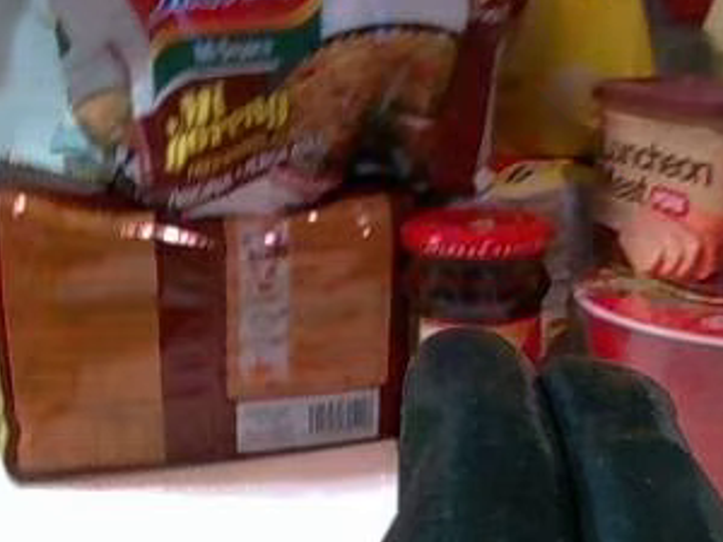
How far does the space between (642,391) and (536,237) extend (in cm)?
32.4

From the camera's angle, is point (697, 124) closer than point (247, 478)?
Yes

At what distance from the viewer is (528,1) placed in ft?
1.50

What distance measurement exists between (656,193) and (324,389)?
0.17 meters

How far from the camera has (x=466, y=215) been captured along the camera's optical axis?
424 mm

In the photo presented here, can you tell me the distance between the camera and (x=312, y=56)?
1.324 feet

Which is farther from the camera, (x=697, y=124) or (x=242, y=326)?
(x=242, y=326)

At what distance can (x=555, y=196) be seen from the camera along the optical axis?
1.494 ft

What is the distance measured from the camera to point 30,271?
398 mm

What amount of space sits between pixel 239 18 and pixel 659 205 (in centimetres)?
18.4

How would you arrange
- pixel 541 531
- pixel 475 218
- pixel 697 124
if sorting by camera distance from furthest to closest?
pixel 475 218
pixel 697 124
pixel 541 531

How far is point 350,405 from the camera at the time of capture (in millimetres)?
445

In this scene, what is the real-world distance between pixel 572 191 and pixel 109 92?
8.20 inches

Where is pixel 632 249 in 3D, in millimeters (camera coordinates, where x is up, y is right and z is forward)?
(9, 115, 404)

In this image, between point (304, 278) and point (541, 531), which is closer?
point (541, 531)

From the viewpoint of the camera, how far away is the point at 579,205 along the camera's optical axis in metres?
0.45

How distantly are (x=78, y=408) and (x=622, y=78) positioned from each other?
0.940 feet

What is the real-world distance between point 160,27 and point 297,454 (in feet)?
0.63

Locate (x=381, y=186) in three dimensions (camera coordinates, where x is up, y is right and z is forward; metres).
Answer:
(0.037, 0.010, 0.433)

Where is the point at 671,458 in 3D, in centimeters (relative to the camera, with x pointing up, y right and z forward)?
(-1.4, 2.3, 7.0)

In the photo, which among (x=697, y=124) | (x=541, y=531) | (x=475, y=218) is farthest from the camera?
(x=475, y=218)

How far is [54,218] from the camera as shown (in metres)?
0.40

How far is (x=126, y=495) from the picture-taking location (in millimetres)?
416
